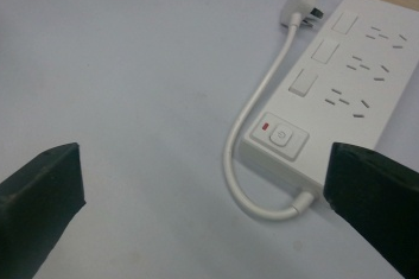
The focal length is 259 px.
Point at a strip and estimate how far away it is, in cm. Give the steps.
Location: (343, 83)
Opposite edges: (298, 61), (385, 124)
Apparent size = sqrt((385 - 298)^2 + (124 - 61)^2) = 107 px
Actual size ≈ 8.7 cm
Distance from the camera = focal length * actual size / apparent size = 259 * 8.7 / 107 = 21.1 cm
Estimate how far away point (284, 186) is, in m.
0.207
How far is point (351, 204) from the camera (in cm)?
8.1
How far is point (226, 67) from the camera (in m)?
0.273
